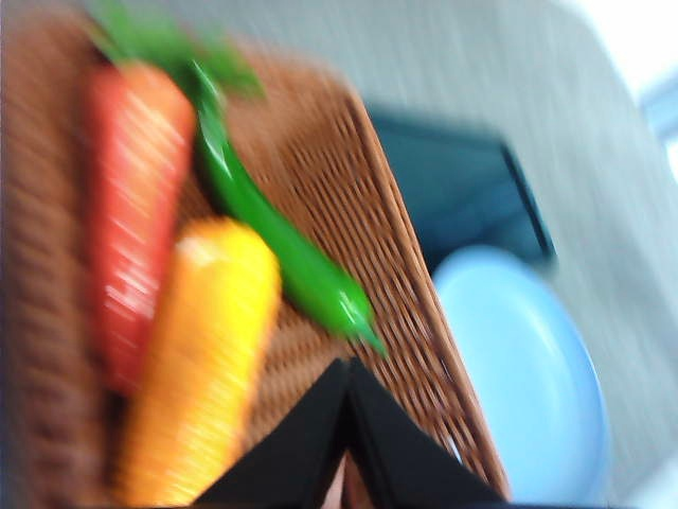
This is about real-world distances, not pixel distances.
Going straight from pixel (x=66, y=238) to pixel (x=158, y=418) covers 79 mm.
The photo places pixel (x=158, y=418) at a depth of 173 mm.
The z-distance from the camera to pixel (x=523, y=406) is 376 mm.
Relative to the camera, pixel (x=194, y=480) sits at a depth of 170 mm.
